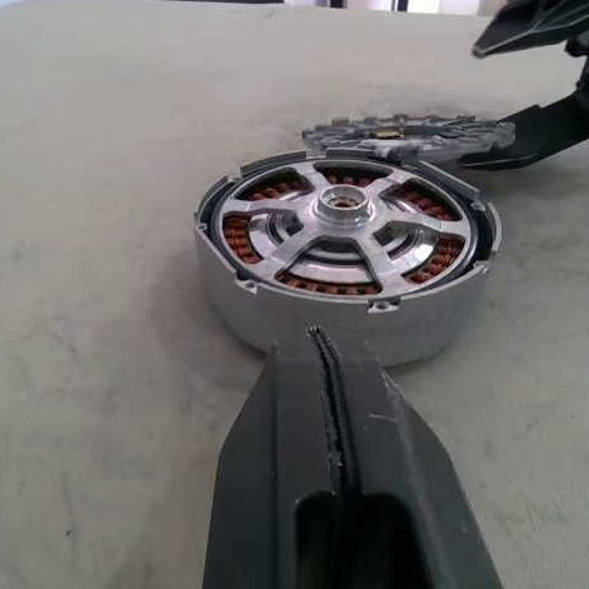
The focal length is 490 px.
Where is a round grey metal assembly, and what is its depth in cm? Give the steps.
Position in the image: (372, 249)
Opposite edges: (195, 236), (487, 272)
Span in the image = √((487 - 195)² + (272 - 236)²) = 294 px
Actual span ≈ 8.0 cm
Depth = focal length · actual span / span in the image = 490 · 8.0 / 294 = 13.3 cm
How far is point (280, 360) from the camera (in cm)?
7.9
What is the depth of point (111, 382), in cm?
13.6
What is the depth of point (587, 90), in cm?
20.6
